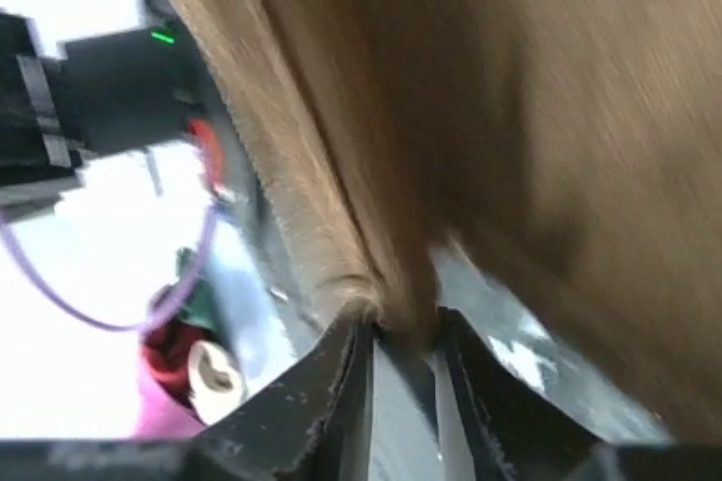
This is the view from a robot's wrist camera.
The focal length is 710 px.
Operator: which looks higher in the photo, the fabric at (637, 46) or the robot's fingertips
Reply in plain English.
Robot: In the photo, the fabric at (637, 46) appears higher than the robot's fingertips.
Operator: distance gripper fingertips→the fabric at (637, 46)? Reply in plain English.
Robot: Something like 7.6 cm.
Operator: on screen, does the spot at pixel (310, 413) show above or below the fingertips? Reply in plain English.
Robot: The spot at pixel (310, 413) appears below the fingertips in the photo.
